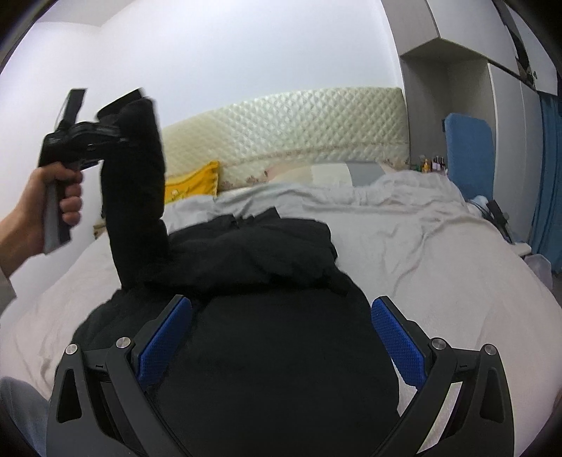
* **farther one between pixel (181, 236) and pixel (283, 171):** pixel (283, 171)
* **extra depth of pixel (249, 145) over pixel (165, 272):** 31.6 inches
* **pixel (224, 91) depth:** 42.7 inches
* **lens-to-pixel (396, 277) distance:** 15.2 inches
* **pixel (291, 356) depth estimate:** 9.8 inches
